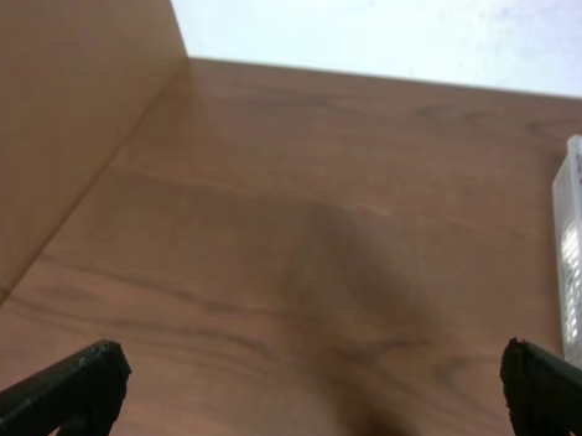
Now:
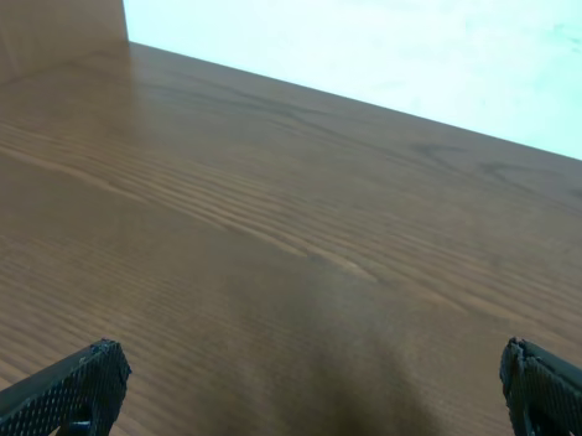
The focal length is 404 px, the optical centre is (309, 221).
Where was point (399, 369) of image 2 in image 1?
[415, 262]
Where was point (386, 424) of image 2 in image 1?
[411, 286]
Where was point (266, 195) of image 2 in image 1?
[327, 174]
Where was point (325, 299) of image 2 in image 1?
[373, 233]
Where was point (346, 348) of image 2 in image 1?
[388, 256]
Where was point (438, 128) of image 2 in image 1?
[431, 88]
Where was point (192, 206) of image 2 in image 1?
[288, 191]
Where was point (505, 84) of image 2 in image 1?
[475, 51]
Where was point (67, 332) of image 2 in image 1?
[258, 272]
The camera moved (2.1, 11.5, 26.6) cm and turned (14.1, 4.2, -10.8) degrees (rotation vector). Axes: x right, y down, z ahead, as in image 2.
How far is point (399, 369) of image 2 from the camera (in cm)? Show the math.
Same point in image 1: (415, 262)
Lens distortion: small
Corrected for the turn = (415, 262) rotated by (-14.1, -4.2, 10.8) degrees = (370, 383)
Disparity in x = 370 − 399 = -29 px
Pixels from centre = 370 − 309 = 61 px
Depth = (focal length × move right − pixels from centre × move ahead) ÷ disparity = (404 × 2.1 − 61 × 26.6) ÷ (-29) = (848.4 − 1622.6) ÷ (-29) = -774.2 ÷ (-29) = 26.7 cm
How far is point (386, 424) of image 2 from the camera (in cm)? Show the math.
Same point in image 1: (411, 286)
Lens distortion: small
Corrected for the turn = (411, 286) rotated by (-14.1, -4.2, 10.8) degrees = (362, 409)
Disparity in x = 362 − 386 = -24 px
Pixels from centre = 362 − 309 = 53 px
Depth = (focal length × move right − pixels from centre × move ahead) ÷ disparity = (404 × 2.1 − 53 × 26.6) ÷ (-24) = (848.4 − 1409.8) ÷ (-24) = -561.4 ÷ (-24) = 23.4 cm
